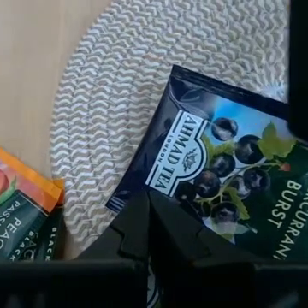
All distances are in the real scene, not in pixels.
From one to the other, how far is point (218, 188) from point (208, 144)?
0.61 inches

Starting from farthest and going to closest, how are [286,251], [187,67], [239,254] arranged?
1. [187,67]
2. [286,251]
3. [239,254]

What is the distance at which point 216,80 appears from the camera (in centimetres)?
10.3

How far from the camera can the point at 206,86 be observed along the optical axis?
10.3cm

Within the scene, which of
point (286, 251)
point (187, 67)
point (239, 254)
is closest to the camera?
point (239, 254)

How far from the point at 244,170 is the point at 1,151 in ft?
0.31

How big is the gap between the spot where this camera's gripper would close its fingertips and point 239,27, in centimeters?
7.6

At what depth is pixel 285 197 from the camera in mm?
91

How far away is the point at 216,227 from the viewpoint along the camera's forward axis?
9.2 cm

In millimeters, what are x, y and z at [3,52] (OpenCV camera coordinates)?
(-74, -50, 129)

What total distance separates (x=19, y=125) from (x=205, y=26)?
0.09m

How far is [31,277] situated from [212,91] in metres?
0.09

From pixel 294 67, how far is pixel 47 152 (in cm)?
9.7

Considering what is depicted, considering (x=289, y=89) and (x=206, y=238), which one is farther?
(x=289, y=89)

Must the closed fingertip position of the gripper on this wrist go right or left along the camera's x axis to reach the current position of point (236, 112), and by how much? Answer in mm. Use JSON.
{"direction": "right", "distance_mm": 30}

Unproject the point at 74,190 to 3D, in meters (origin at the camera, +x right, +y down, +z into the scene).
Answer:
(-0.030, 0.014, 0.101)

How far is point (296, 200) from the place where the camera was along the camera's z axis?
91 millimetres

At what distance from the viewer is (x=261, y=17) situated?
112mm

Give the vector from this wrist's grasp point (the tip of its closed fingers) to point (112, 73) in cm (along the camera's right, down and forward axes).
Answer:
(-1.6, -5.1, 0.3)

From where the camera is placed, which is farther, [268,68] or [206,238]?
[268,68]

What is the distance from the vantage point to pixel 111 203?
100 mm

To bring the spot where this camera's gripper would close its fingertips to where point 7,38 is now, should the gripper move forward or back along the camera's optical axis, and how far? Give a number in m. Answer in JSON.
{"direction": "forward", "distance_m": 0.021}

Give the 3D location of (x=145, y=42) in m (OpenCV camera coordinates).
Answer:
(-0.004, -0.046, 0.115)

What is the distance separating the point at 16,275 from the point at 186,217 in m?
0.06

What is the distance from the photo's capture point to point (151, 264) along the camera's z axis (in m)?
0.09

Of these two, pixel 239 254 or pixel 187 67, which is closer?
pixel 239 254

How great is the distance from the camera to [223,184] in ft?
0.31
